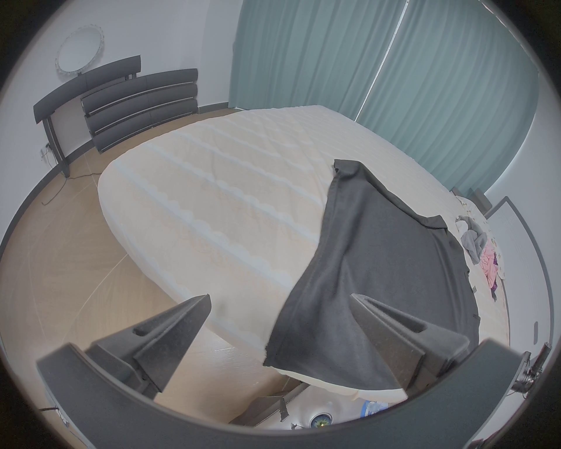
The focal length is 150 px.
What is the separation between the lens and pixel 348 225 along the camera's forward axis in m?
0.233

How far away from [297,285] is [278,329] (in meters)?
0.053

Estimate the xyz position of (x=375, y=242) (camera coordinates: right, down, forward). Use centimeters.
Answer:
(16.1, 3.1, 22.8)

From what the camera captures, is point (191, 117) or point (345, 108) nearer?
point (345, 108)

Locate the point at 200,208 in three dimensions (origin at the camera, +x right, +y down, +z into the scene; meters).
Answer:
(-0.109, -0.021, 0.193)

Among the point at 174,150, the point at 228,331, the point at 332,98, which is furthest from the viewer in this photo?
the point at 332,98

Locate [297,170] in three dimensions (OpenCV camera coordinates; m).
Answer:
(0.037, -0.111, 0.302)

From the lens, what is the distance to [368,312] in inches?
2.70

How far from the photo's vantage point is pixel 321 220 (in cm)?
23.5

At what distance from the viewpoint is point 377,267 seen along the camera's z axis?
0.198m

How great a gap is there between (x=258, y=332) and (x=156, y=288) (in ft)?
1.813

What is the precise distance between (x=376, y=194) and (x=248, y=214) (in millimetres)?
297

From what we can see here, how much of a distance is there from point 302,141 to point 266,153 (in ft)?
0.504

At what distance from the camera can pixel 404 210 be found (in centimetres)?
32.2

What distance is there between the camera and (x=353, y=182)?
314mm

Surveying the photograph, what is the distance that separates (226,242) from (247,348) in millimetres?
123

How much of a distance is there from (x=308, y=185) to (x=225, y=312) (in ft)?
0.797

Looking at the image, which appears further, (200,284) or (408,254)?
(408,254)

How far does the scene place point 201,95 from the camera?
52.48 inches

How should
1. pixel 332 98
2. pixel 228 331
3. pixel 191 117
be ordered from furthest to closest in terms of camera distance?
pixel 191 117, pixel 332 98, pixel 228 331

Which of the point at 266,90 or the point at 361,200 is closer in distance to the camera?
the point at 361,200

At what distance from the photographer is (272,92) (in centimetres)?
145.8

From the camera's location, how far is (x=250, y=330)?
0.134m
